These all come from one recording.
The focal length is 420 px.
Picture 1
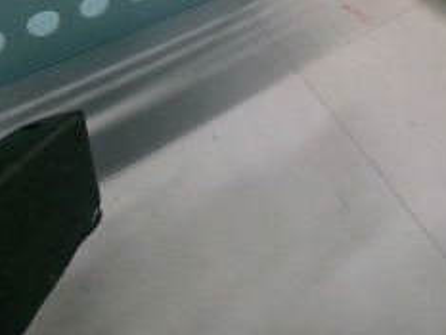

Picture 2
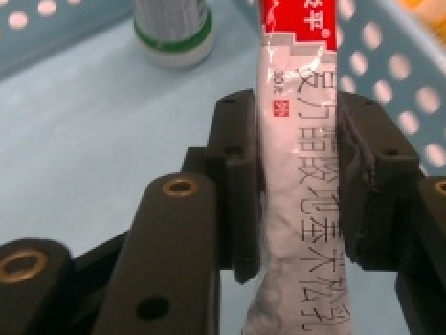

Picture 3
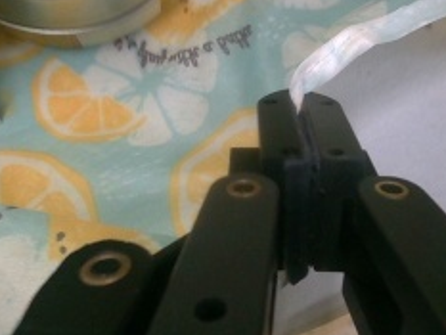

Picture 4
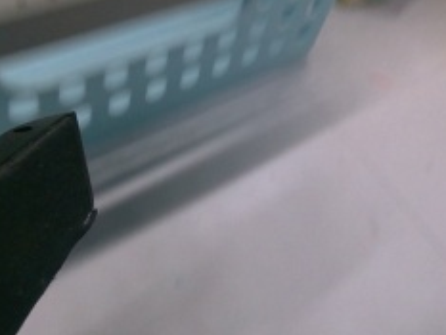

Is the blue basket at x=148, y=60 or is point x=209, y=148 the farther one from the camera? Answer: Point x=209, y=148.
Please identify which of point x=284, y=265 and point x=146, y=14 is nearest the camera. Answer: Point x=146, y=14.
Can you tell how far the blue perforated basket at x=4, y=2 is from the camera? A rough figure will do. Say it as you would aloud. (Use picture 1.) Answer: Ten centimetres.
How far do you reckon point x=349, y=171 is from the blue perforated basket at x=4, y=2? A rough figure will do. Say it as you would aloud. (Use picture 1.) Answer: Eleven centimetres.
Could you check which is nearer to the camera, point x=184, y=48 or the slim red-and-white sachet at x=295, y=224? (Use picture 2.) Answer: The slim red-and-white sachet at x=295, y=224.
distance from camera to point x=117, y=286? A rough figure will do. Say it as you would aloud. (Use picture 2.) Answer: Six centimetres.
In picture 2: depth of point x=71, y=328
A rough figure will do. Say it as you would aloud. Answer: Seven centimetres.
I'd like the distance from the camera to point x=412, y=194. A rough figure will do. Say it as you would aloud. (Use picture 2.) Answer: Eight centimetres.
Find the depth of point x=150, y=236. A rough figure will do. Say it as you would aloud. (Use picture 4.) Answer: Sixteen centimetres.
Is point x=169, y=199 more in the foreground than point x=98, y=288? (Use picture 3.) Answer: No.
